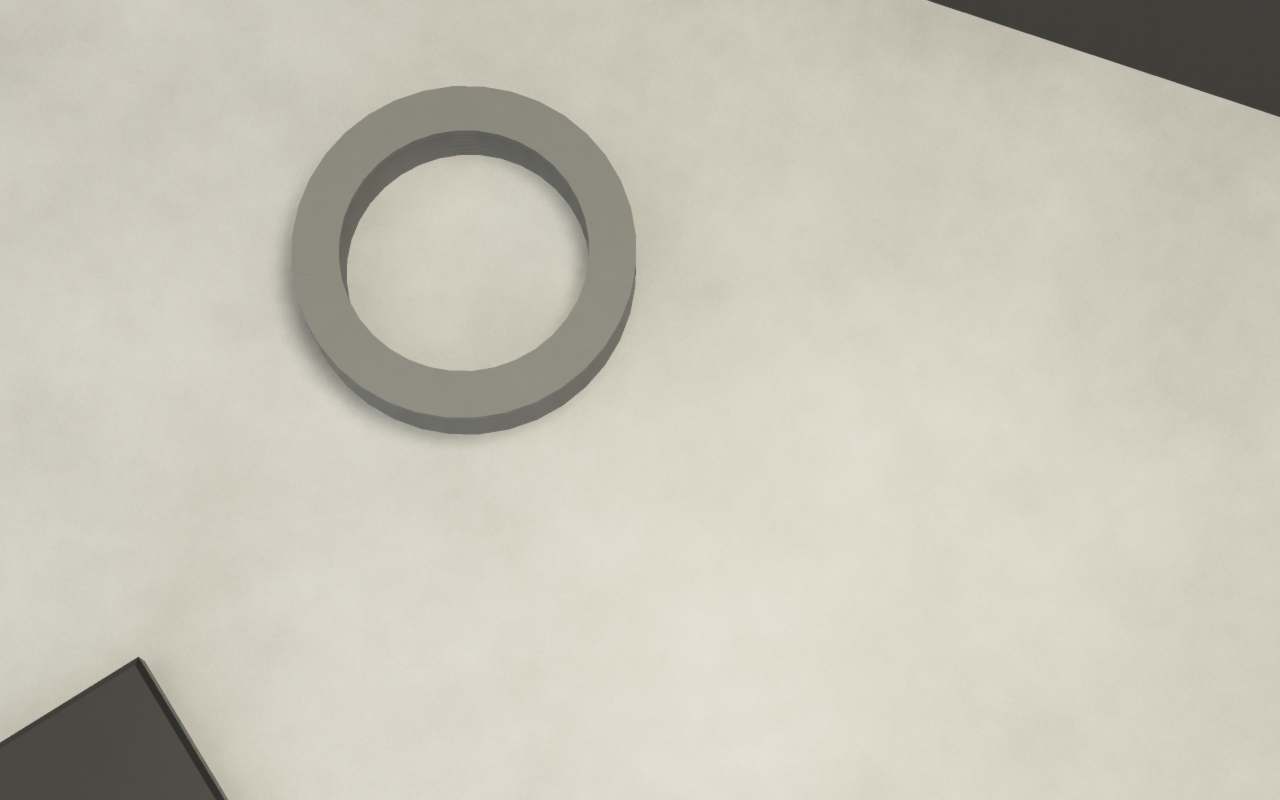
The width across the roll of tape works out to four inches.
